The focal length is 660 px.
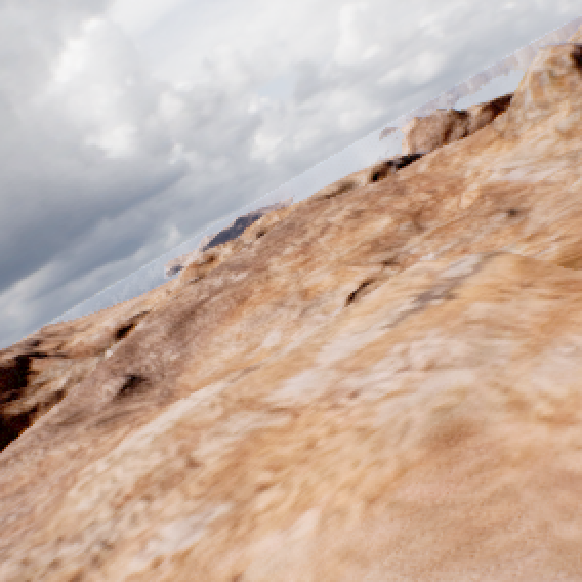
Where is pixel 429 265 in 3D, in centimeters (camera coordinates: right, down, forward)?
(182, -32, 879)

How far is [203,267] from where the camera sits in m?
42.0

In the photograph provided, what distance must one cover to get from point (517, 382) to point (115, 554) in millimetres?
3797

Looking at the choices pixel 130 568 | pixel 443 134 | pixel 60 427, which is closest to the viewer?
pixel 130 568

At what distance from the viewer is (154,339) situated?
18208mm

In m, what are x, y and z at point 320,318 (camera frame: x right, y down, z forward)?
(0.65, 0.65, 14.85)

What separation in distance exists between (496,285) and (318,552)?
12.9 feet

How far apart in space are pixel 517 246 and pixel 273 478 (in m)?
7.62

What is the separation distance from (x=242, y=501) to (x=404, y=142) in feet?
203

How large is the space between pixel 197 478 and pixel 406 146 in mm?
60843

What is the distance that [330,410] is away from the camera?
21.2ft

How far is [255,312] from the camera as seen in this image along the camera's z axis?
17.5 metres

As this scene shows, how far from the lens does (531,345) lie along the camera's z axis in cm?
568

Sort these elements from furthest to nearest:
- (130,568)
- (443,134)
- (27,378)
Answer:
1. (443,134)
2. (27,378)
3. (130,568)

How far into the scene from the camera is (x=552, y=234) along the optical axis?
37.0ft

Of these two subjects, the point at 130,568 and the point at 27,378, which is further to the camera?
the point at 27,378

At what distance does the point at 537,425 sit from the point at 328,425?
2.12m

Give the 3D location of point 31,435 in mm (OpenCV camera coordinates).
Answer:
(-5910, 3309, 14603)

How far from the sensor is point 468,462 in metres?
4.54

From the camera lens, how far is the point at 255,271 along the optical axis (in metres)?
21.1

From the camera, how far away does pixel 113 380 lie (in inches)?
654

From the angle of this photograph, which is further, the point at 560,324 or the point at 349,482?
the point at 560,324

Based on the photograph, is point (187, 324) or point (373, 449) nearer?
point (373, 449)
